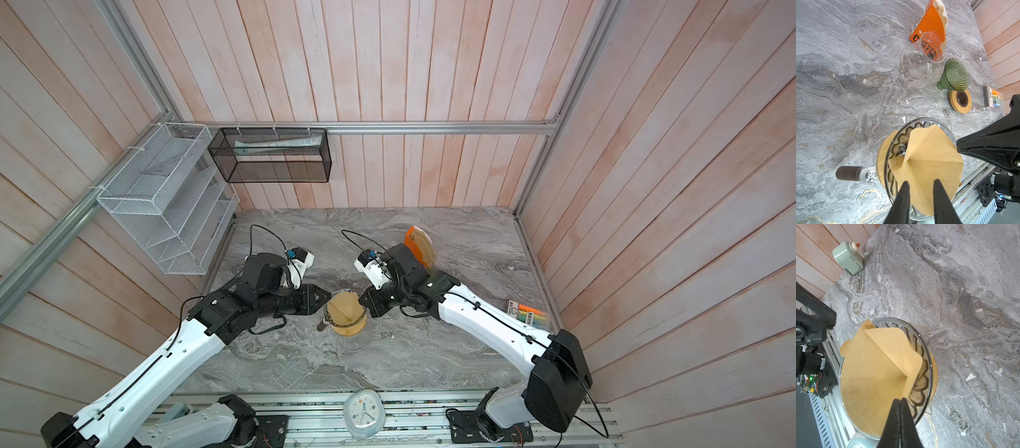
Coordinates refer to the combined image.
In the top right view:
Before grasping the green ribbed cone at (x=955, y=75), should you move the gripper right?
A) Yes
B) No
A
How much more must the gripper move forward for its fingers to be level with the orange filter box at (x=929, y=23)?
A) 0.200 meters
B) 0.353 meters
B
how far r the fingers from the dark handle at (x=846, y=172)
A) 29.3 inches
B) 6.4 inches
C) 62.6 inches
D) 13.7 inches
B
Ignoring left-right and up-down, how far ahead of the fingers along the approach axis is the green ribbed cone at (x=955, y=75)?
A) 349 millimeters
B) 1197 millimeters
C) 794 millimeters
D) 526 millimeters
A
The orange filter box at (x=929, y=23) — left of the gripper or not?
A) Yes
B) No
B
